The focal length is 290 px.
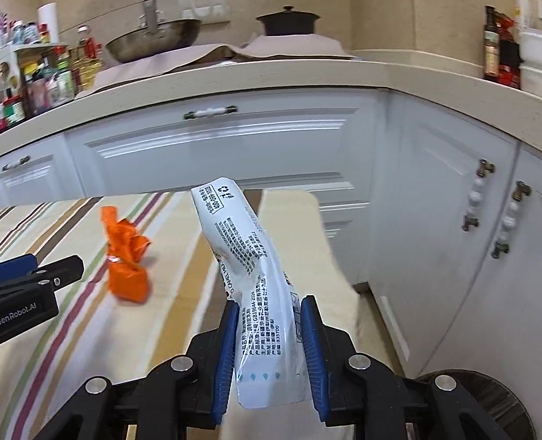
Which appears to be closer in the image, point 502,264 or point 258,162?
point 502,264

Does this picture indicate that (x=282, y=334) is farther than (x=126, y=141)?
No

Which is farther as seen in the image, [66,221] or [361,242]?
[361,242]

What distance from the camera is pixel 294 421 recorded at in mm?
140

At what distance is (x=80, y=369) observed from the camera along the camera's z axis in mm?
167

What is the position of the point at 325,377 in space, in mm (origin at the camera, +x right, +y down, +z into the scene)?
(15, 44, 71)

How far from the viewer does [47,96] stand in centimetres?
60.5

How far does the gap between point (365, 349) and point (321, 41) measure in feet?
3.03

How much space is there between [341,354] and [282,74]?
0.59 metres

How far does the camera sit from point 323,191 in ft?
2.43

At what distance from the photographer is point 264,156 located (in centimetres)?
66.9

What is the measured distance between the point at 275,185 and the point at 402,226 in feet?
1.08

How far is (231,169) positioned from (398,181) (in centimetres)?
40.1

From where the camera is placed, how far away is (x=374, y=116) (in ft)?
2.09

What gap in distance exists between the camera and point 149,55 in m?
0.68

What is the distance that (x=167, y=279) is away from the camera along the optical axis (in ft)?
0.85

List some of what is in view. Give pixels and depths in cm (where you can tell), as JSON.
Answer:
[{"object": "white printed pouch", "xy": [252, 270], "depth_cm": 12.6}, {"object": "round dark bin", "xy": [495, 401]}, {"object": "orange wrapper", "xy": [127, 258], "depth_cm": 23.3}]

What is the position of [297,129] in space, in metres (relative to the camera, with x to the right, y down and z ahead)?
(0.060, -0.211, 0.643)
